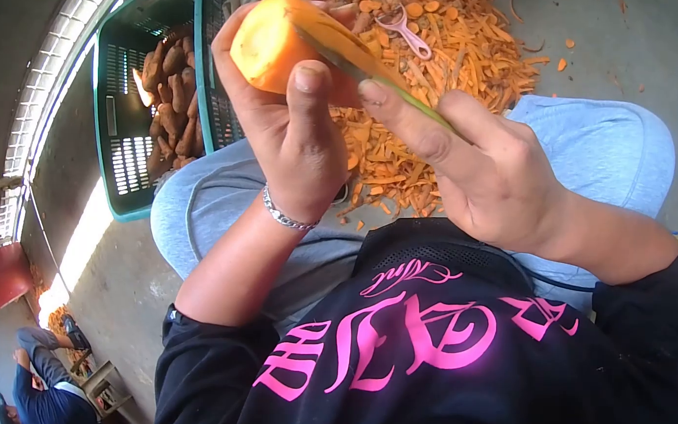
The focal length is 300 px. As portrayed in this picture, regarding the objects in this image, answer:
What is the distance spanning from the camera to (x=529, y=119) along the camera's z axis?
457 millimetres

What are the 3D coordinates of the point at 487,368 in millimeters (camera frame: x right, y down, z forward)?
(93, 106, 161)

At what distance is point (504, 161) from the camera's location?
5.47 inches

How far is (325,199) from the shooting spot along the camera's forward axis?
0.191m

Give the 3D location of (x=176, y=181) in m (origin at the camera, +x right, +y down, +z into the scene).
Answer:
(-0.206, -0.033, 0.336)

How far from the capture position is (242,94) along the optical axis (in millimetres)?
147

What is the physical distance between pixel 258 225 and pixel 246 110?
9.4cm

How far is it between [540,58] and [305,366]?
2.730 ft

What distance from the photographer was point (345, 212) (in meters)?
0.754

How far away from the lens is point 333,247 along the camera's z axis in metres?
0.401

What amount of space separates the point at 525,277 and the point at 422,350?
19.5 cm

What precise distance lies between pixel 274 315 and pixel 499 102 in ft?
1.962

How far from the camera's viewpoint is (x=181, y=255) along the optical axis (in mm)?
318

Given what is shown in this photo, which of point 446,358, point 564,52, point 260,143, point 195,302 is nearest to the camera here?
point 260,143

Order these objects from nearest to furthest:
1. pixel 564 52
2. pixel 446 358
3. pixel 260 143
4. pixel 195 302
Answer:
pixel 260 143
pixel 446 358
pixel 195 302
pixel 564 52

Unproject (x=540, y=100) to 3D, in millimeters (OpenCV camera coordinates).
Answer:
(409, -225, 485)

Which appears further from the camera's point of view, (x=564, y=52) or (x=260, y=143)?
(x=564, y=52)

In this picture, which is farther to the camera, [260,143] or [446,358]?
[446,358]

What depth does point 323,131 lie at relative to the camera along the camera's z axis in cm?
14.8

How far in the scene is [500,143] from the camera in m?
0.140

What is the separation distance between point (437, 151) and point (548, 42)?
779 millimetres

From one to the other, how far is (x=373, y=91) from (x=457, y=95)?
0.183 ft
